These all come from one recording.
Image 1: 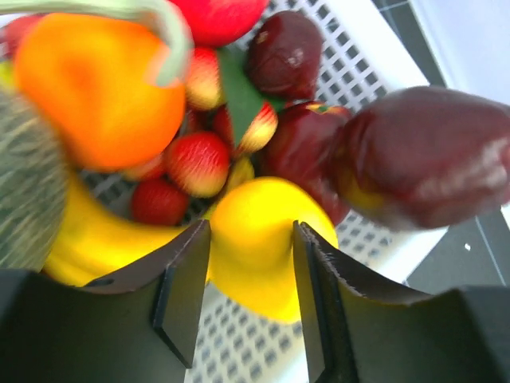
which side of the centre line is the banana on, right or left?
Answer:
left
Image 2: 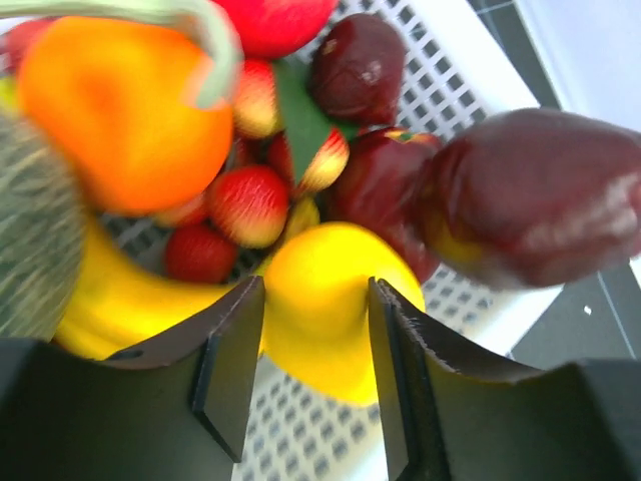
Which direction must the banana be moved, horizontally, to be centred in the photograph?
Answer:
right
